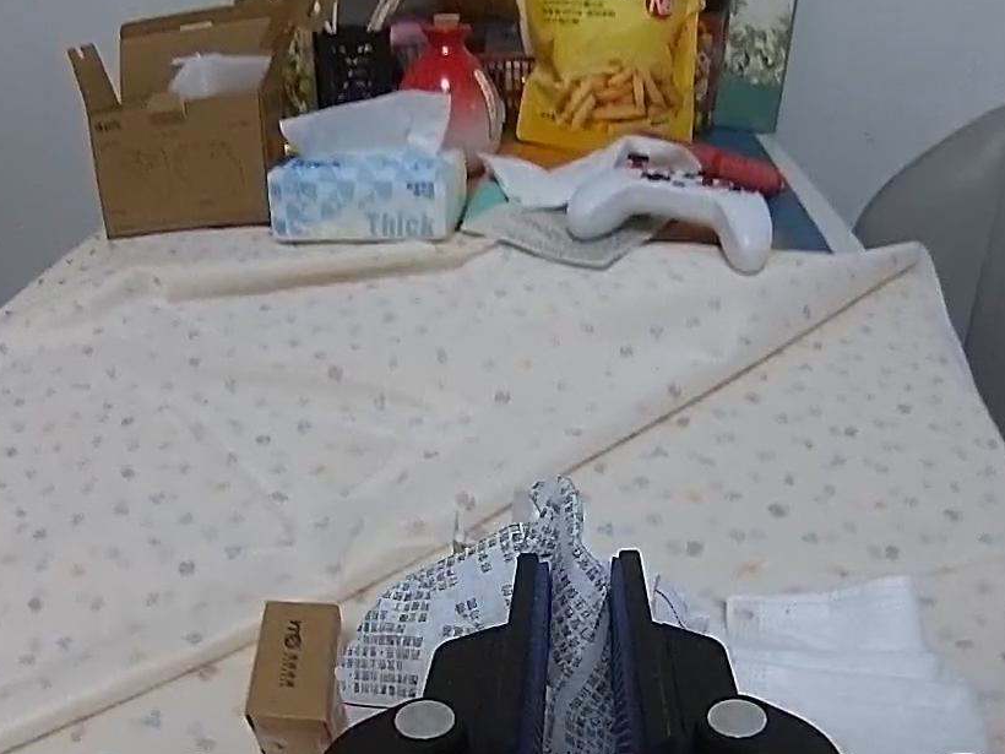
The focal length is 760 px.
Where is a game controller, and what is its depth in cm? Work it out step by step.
Location: (609, 200)
Endpoints: (574, 196), (772, 236)
Size in pixels = √((772 − 574)² + (236 − 196)²) = 202 px
Actual size ≈ 15.0 cm
Depth = focal length × actual size / size in pixels = 760 × 15.0 / 202 = 56.4 cm
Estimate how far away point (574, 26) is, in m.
0.708
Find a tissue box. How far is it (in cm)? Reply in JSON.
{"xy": [385, 195], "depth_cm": 51.4}
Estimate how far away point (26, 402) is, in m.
0.360
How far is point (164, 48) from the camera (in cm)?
54.1
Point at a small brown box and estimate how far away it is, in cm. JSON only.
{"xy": [297, 715], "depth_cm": 19.8}
